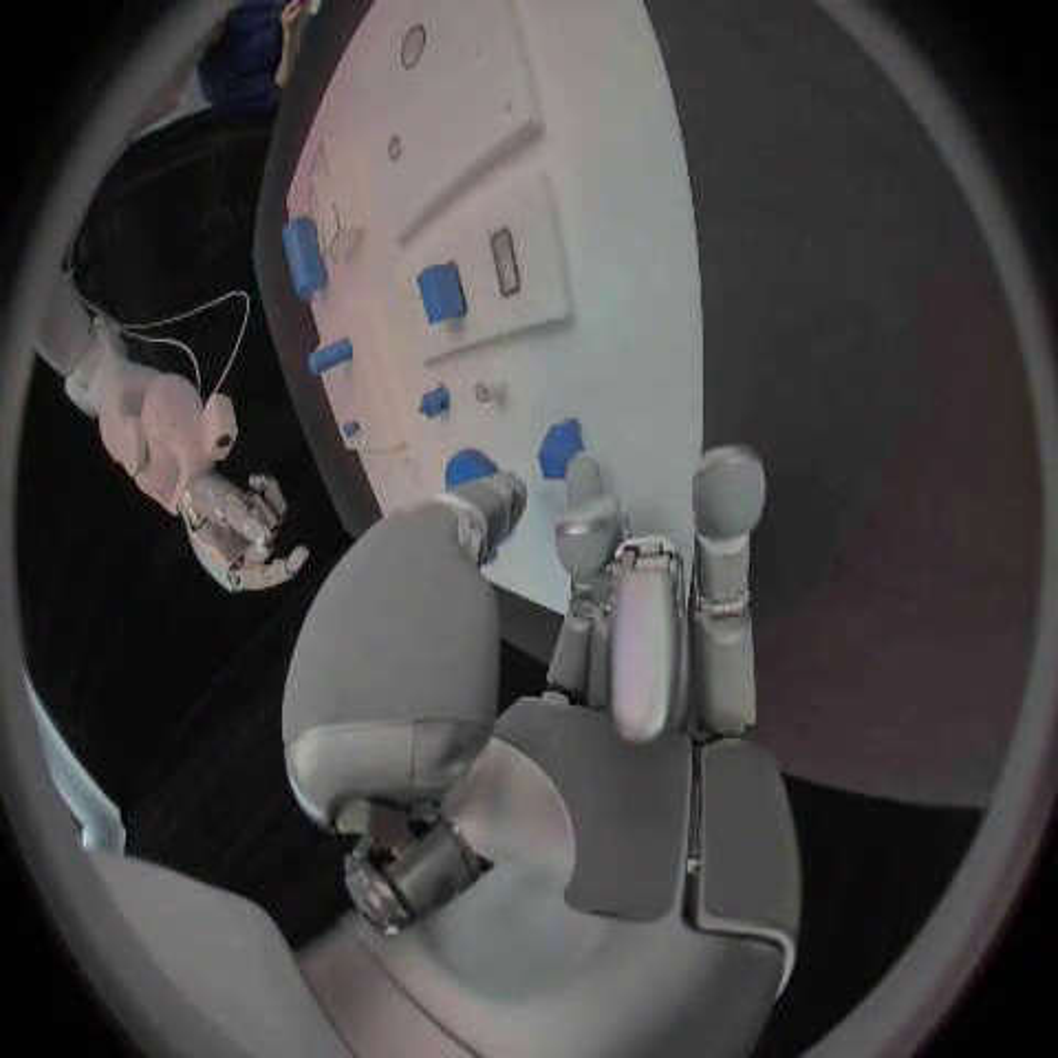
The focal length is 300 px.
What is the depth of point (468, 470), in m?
0.19
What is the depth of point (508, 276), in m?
0.12
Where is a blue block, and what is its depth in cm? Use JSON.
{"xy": [439, 285], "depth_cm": 12.4}
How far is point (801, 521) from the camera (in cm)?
9.9
